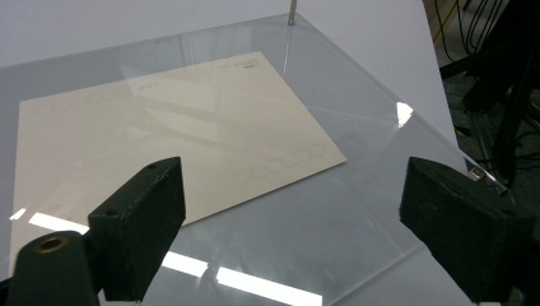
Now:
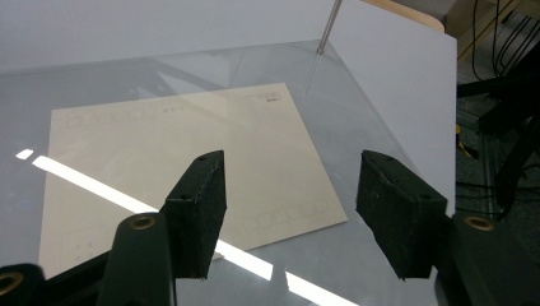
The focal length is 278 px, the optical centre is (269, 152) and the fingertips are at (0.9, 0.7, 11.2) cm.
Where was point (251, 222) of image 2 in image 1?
[244, 175]
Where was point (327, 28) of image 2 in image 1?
[293, 1]
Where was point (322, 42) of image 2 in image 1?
[291, 13]
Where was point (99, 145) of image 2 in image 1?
[73, 127]
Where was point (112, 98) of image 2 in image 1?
[85, 84]
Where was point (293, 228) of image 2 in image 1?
[290, 175]
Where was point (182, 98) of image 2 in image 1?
[158, 76]
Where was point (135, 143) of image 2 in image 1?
[111, 120]
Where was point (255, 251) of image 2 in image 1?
[252, 203]
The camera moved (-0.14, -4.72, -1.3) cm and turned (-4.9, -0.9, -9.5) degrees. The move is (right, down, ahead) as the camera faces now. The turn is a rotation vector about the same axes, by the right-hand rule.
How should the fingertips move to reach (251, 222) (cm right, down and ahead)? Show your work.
Match in image 1: (244, 175)
Lens distortion: small
Corrected for the turn = (244, 175) rotated by (4.9, 0.9, 9.5) degrees = (247, 147)
Shift in y = 147 - 222 = -75 px
Pixels from centre = 147 - 152 = -5 px
Depth = (focal length * move down - pixels from centre * move ahead) / shift = (278 * (-4.72) - (-5) * (-1.3)) / (-75) = (-1312.16 - 6.5) / (-75) = -1318.66 / (-75) = 17.6 cm
Right of the camera = (x - centre x) * depth / focal length = (251 - 269) * 17.6 / 278 = -1.1 cm
Down from the camera = (y - centre y) * depth / focal length = (222 - 152) * 17.6 / 278 = 4.4 cm
Offset = (right, down, depth) - fingertips = (-1.1, 4.4, 17.6) - (0.9, 0.7, 11.2) = (-2.0, 3.7, 6.4) cm
Would the fingertips close on that exact spot? no
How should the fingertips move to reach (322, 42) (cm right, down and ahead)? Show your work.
Match in image 1: (291, 13)
Lens distortion: small
Corrected for the turn = (291, 13) rotated by (4.9, 0.9, 9.5) degrees = (322, -12)
Shift in y = -12 - 42 = -54 px
Pixels from centre = -12 - 152 = -164 px
Depth = (focal length * move down - pixels from centre * move ahead) / shift = (278 * (-4.72) - (-164) * (-1.3)) / (-54) = (-1312.16 - 213.2) / (-54) = -1525.36 / (-54) = 28.2 cm
Right of the camera = (x - centre x) * depth / focal length = (322 - 269) * 28.2 / 278 = 5.4 cm
Down from the camera = (y - centre y) * depth / focal length = (42 - 152) * 28.2 / 278 = -11.2 cm
Offset = (right, down, depth) - fingertips = (5.4, -11.2, 28.2) - (0.9, 0.7, 11.2) = (4.5, -11.9, 17.0) cm
Would the fingertips close on that exact spot? no
